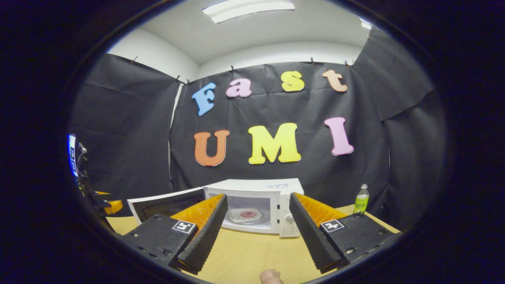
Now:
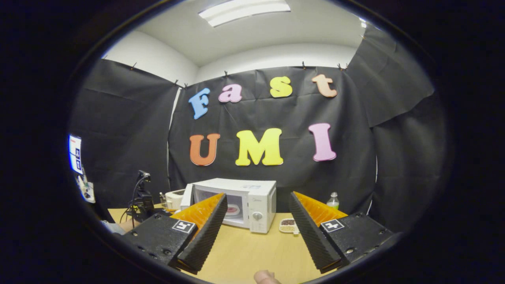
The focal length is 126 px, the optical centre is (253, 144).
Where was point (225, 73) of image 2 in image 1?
[232, 68]
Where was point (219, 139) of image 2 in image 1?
[228, 135]
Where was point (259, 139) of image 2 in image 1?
[273, 135]
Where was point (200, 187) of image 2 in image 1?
[213, 190]
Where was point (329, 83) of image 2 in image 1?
[339, 79]
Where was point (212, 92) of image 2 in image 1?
[218, 87]
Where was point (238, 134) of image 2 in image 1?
[250, 130]
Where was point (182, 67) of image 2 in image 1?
[183, 64]
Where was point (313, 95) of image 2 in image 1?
[325, 90]
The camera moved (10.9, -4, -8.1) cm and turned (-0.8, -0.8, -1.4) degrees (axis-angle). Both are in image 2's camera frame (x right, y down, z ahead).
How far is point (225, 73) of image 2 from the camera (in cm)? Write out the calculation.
In image 1: (232, 68)
Lens distortion: too large to triangulate
Depth ≈ 108.2 cm
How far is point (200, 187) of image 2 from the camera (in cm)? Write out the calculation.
In image 1: (213, 190)
Lens distortion: too large to triangulate
Depth ≈ 55.9 cm
